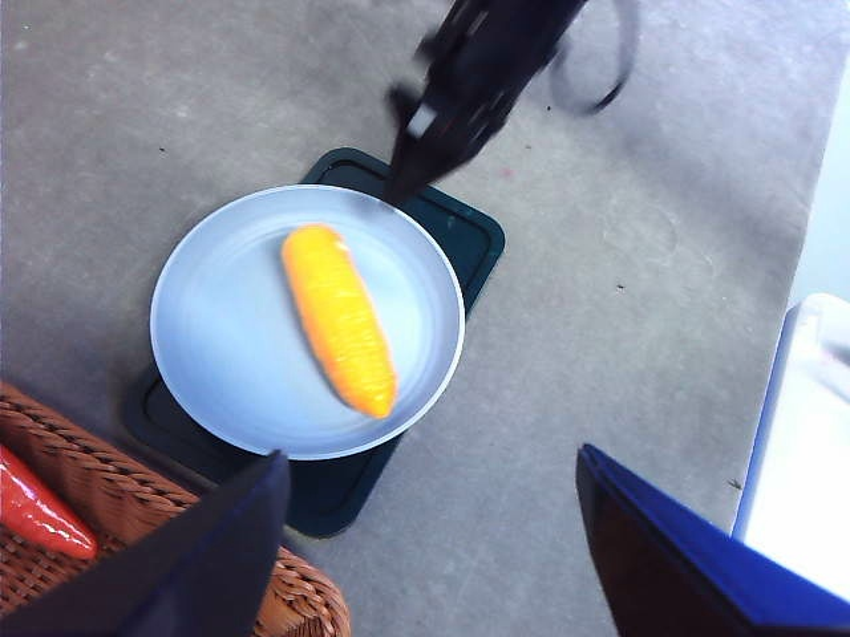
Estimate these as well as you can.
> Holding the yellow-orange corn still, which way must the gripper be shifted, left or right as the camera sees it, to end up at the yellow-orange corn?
left
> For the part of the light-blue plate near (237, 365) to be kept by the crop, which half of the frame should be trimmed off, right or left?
right
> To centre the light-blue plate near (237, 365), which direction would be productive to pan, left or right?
left
